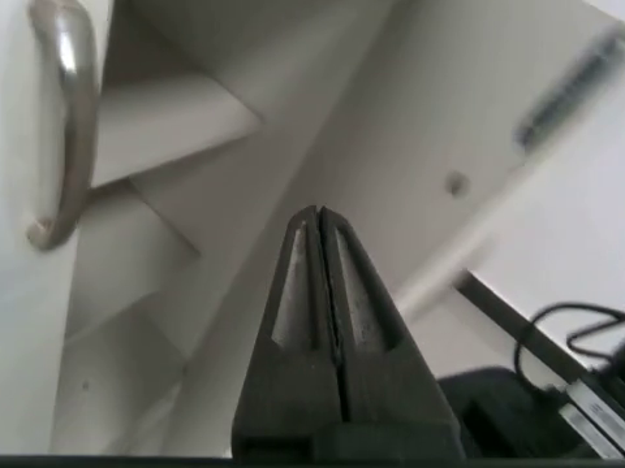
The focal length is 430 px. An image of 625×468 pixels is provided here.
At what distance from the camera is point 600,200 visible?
1.087m

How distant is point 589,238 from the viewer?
112.7 centimetres

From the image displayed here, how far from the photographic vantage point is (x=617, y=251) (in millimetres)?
1119

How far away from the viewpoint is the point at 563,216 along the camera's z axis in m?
1.132

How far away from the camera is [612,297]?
115.9cm

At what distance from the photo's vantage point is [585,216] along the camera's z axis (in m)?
1.112
